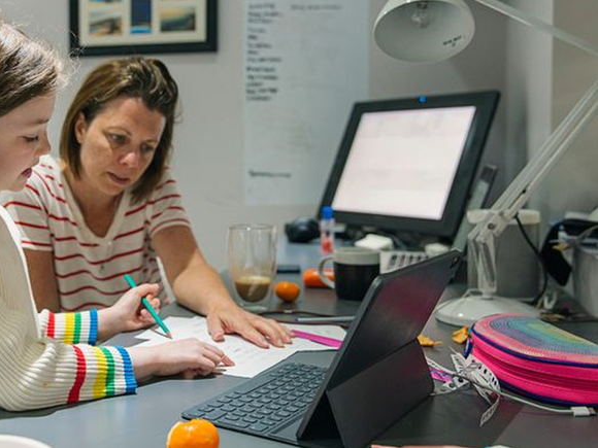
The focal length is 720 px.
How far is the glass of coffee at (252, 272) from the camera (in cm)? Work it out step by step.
Endpoints: (251, 224), (253, 310)
Physical size: about 17.0 cm
Size in pixels = sqrt((253 - 251)^2 + (310 - 224)^2) = 86 px
Distance from the camera = focal length * physical size / size in pixels = 720 * 17.0 / 86 = 142.3 cm
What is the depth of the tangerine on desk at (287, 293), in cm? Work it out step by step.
Endpoints: (274, 291), (300, 291)
Physical size: about 5.2 cm
Size in pixels = 300 - 274 = 26 px
Distance from the camera = focal length * physical size / size in pixels = 720 * 5.2 / 26 = 144.0 cm
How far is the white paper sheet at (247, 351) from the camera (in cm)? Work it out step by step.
Endpoints: (135, 336), (334, 349)
Physical size: about 30.8 cm
Size in pixels = sqrt((334 - 135)^2 + (349 - 336)^2) = 199 px
Distance from the camera = focal length * physical size / size in pixels = 720 * 30.8 / 199 = 111.4 cm
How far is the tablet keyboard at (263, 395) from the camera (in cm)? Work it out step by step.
Endpoints: (182, 416), (327, 370)
Physical size: about 17.4 cm
Size in pixels = sqrt((327 - 182)^2 + (416 - 370)^2) = 152 px
Distance from the camera = focal length * physical size / size in pixels = 720 * 17.4 / 152 = 82.4 cm
